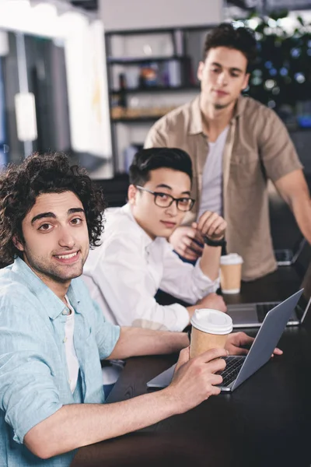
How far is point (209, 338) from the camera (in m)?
1.555
